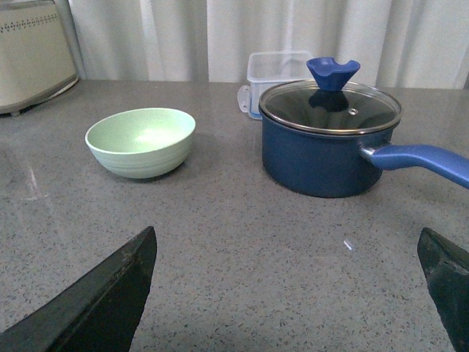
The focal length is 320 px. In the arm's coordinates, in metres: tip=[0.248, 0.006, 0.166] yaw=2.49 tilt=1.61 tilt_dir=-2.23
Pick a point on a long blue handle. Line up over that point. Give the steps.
Long blue handle: pixel (443, 171)
Where the gripper would land: below the image
Gap right in the image ≈ 0.139 m
Gap up in the image ≈ 0.140 m
Image right, in the arm's axes = (cos(yaw), sin(yaw)) = (cos(2.49), sin(2.49)) = (-0.795, 0.606)
Image up, in the arm's axes = (-sin(yaw), cos(yaw)) = (-0.606, -0.795)
Move = gap right × image right + gap up × image up = 0.139 × (-0.795, 0.606) + 0.140 × (-0.606, -0.795) = (-0.195, -0.027) m
New position = tip + move = (0.248, 0.006) + (-0.195, -0.027) = (0.053, -0.021) m
Distance to move = √((-0.195)² + (-0.027)²) = 0.197 m
Lined up to begin with (within 0.02 m)? 0.197 ≥ 0.02, so no
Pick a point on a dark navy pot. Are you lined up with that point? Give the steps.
Dark navy pot: pixel (331, 140)
Where the gripper would land: below the image
Gap right in the image ≈ 0.065 m
Gap up in the image ≈ 0.211 m
Image right, in the arm's axes = (cos(yaw), sin(yaw)) = (cos(2.49), sin(2.49)) = (-0.795, 0.606)
Image up, in the arm's axes = (-sin(yaw), cos(yaw)) = (-0.606, -0.795)
Move = gap right × image right + gap up × image up = 0.065 × (-0.795, 0.606) + 0.211 × (-0.606, -0.795) = (-0.180, -0.128) m
New position = tip + move = (0.248, 0.006) + (-0.180, -0.128) = (0.068, -0.122) m
Distance to move = √((-0.180)² + (-0.128)²) = 0.221 m
Lined up (within 0.02 m)? 0.221 ≥ 0.02, so no
